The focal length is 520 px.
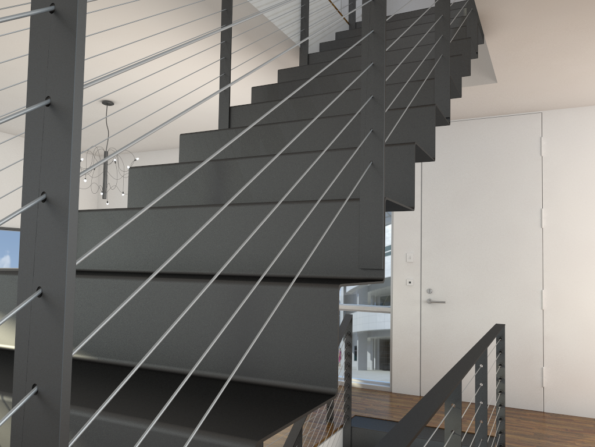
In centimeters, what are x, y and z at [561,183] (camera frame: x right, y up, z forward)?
(192, 39, 375)

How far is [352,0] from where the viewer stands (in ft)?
11.4

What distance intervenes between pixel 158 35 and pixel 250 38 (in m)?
0.48

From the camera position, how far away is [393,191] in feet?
4.15

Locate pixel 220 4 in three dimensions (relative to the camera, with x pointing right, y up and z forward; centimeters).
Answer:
(-35, 106, 235)

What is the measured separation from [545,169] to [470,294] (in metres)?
1.08

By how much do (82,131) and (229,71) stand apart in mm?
3126

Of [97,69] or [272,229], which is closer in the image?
[272,229]

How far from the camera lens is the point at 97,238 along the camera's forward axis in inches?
53.4

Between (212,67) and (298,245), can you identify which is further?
(212,67)

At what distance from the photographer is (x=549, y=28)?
99.0 inches

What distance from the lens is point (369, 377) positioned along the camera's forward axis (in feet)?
14.4

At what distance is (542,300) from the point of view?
3749mm

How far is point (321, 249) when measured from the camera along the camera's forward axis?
1.07 m

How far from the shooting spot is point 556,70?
3.04 m

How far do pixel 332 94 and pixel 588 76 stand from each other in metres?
2.11

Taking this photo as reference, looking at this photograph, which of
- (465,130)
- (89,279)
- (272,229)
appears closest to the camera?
(89,279)

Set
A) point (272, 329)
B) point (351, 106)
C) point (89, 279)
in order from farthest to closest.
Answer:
1. point (351, 106)
2. point (89, 279)
3. point (272, 329)

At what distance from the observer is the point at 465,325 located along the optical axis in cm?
398

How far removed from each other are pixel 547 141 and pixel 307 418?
2640mm

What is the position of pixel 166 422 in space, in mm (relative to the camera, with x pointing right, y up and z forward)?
(-160, -227, 630)

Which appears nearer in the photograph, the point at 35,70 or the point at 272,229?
the point at 35,70

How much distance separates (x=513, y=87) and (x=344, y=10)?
1261 mm
